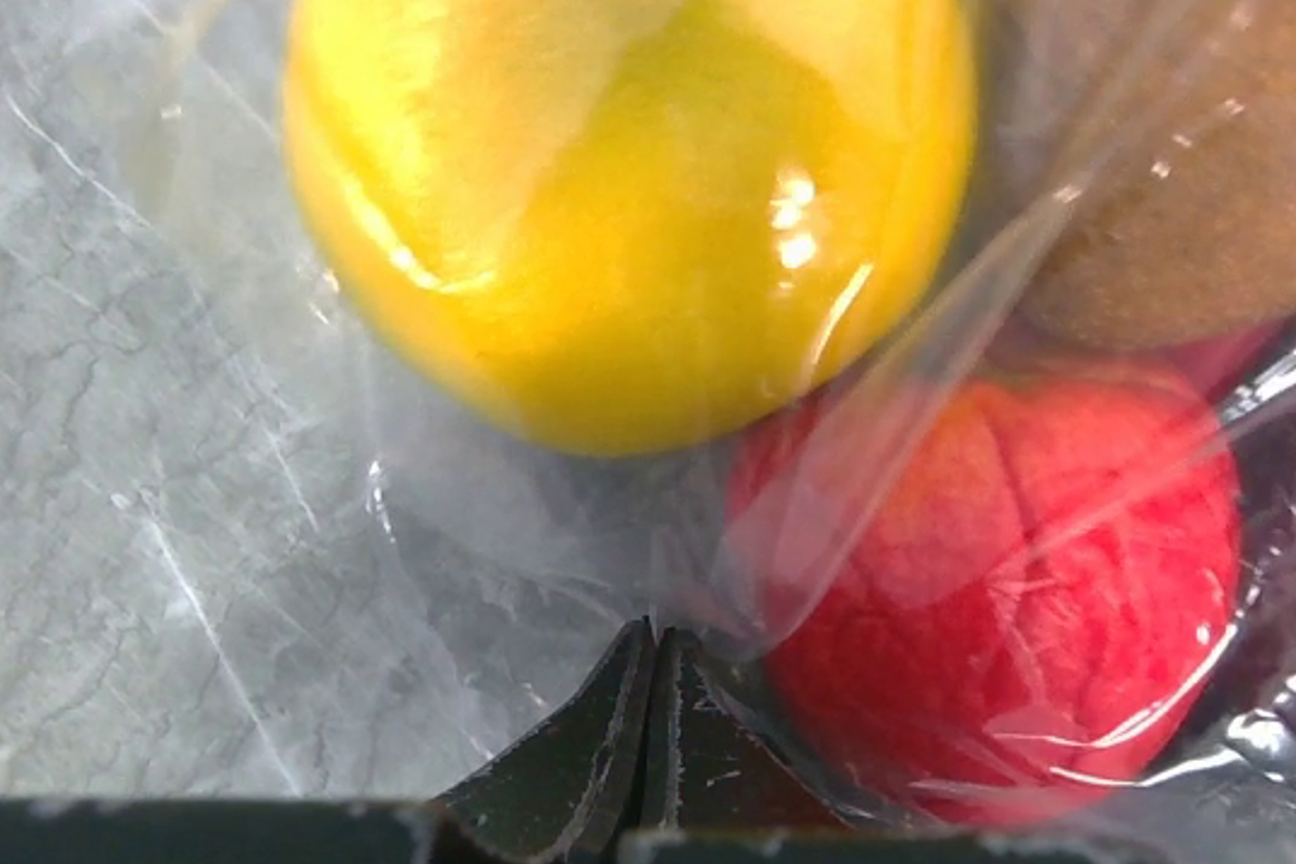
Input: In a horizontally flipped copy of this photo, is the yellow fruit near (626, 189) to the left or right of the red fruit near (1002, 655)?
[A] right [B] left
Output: [A] right
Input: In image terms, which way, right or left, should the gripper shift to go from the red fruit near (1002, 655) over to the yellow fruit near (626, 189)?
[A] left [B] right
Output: [A] left
